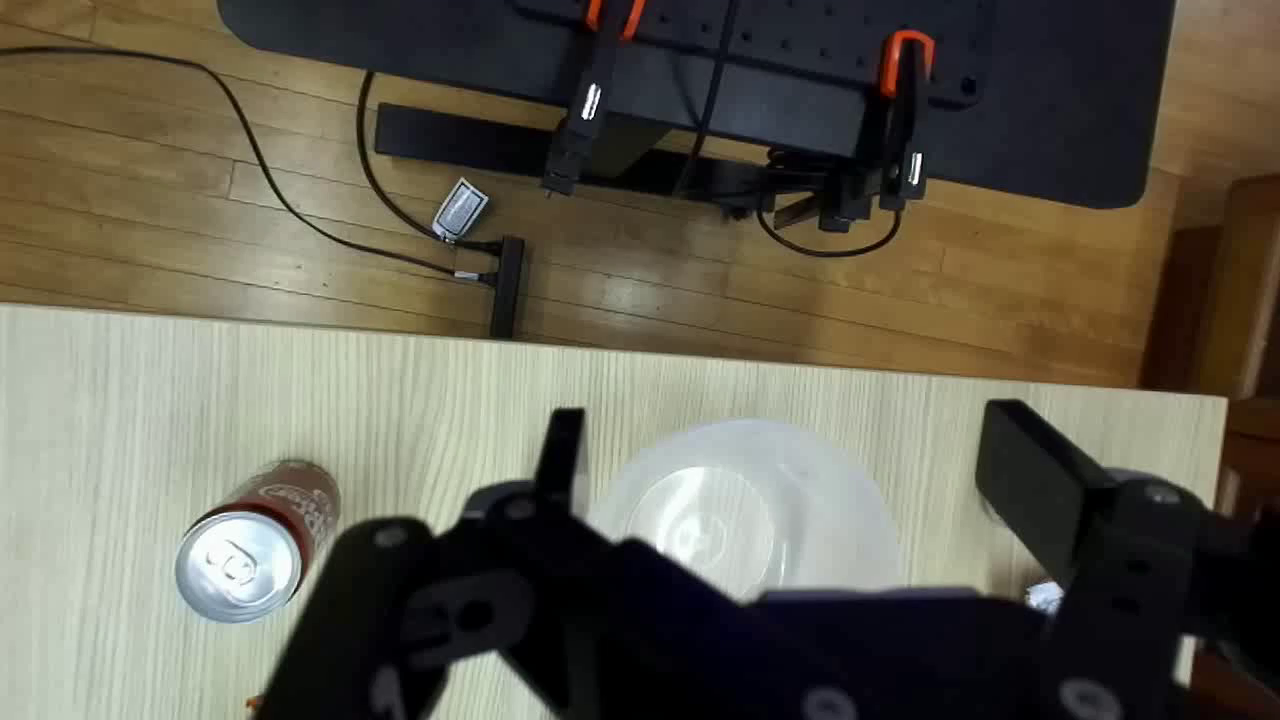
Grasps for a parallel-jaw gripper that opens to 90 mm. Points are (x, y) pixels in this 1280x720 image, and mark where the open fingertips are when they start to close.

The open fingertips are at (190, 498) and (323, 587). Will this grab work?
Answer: Yes

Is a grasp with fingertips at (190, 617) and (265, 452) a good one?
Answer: Yes

